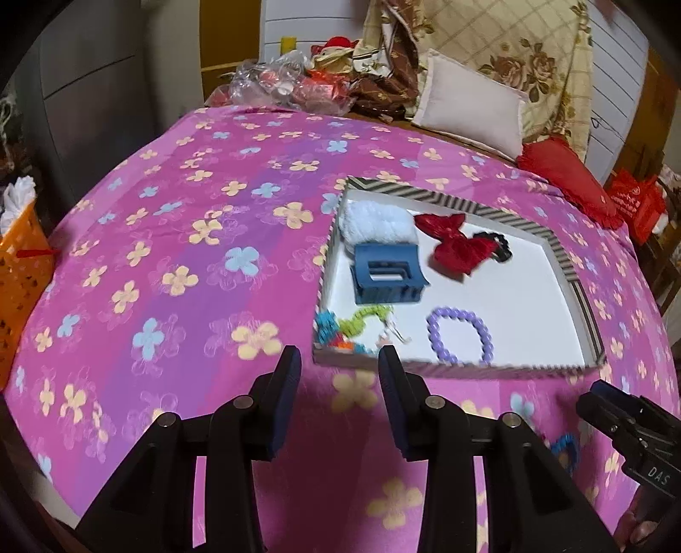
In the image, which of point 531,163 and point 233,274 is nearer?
point 233,274

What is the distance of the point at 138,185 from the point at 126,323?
12.20 inches

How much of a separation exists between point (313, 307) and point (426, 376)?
114mm

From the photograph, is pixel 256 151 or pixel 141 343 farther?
pixel 256 151

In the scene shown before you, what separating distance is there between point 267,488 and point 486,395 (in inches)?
7.57

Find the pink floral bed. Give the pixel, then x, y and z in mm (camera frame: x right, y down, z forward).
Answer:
(170, 238), at (-211, -59, 271)

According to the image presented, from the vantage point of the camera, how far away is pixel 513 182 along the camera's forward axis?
0.407 metres

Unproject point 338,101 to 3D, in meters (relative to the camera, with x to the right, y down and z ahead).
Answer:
(-0.009, -0.571, 0.667)

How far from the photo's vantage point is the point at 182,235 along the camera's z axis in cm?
27.5

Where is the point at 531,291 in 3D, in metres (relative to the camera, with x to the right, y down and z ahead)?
(0.243, 0.007, 0.270)

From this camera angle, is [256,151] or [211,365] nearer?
[211,365]

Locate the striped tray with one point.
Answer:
[590, 317]

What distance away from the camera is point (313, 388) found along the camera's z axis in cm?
18.8

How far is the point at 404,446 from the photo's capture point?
0.223 ft

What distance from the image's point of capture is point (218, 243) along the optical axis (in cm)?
27.0

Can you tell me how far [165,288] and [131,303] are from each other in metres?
0.046

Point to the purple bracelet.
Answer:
(460,336)

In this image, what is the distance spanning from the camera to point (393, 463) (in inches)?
6.13

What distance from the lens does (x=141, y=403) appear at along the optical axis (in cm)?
15.6

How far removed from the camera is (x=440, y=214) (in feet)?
1.067
